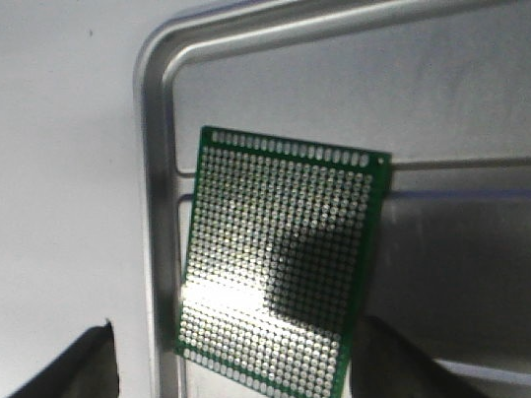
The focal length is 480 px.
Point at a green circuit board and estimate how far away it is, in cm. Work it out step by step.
Pixel: (287, 209)
Endpoints: (260, 392), (297, 140)
Size in pixels = √((297 - 260)² + (392 - 140)²) = 255 px
True size ≈ 8.0 cm
Distance = focal length × true size / size in pixels = 480 × 8.0 / 255 = 15.1 cm
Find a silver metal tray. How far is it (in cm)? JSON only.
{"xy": [431, 83], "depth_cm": 11.9}
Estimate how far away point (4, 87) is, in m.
0.214
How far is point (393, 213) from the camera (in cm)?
12.7
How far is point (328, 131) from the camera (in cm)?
13.4
